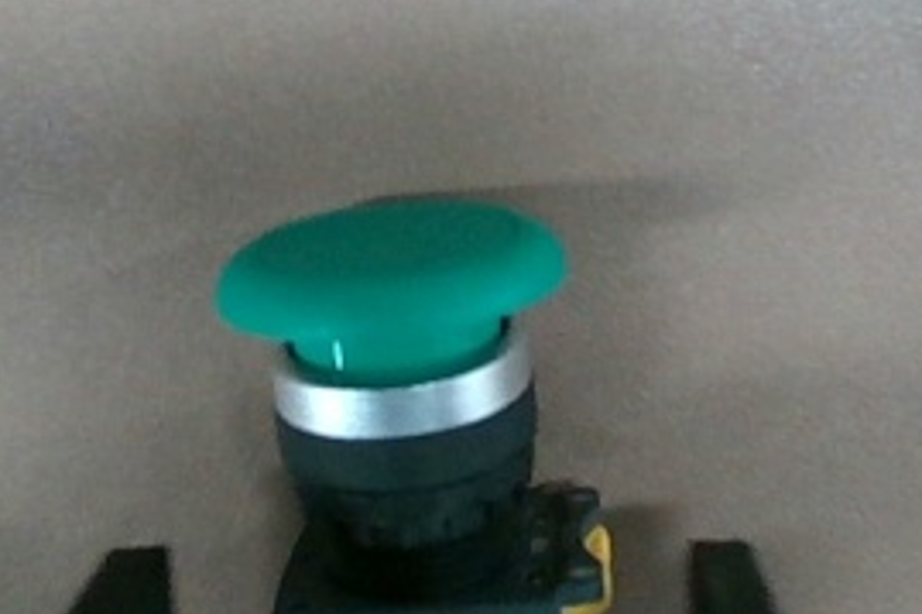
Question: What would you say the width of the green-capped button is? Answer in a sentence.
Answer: It measures about 0.035 metres.

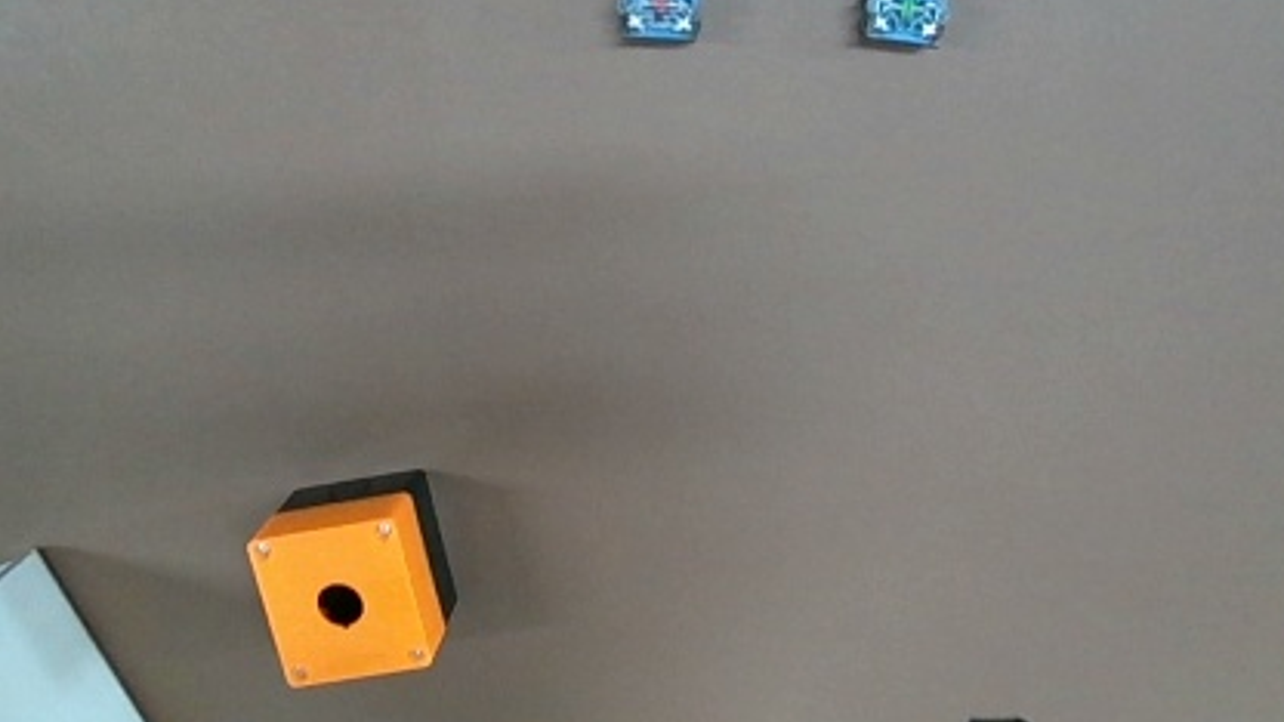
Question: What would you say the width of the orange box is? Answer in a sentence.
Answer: It measures about 0.086 metres.

